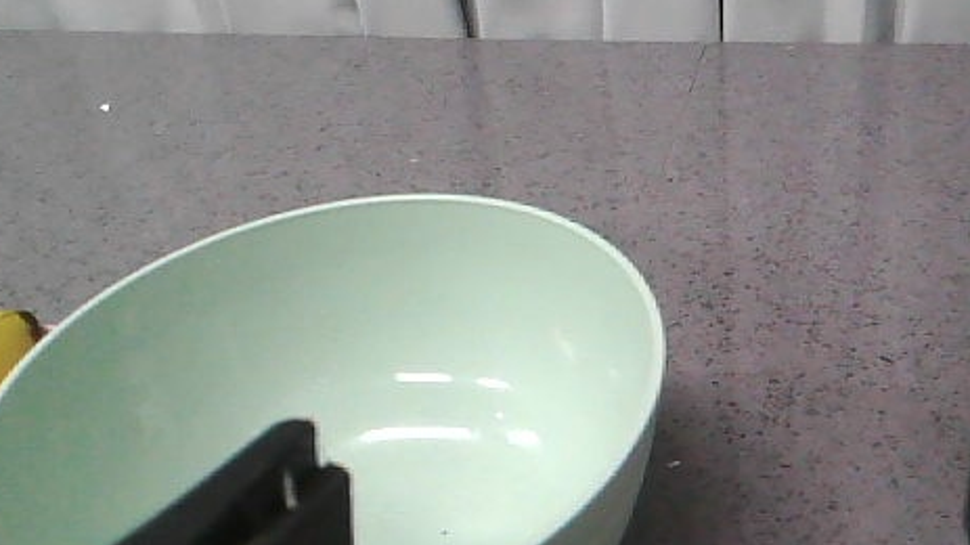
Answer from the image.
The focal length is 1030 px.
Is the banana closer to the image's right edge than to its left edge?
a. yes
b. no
b
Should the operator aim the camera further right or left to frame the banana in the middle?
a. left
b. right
a
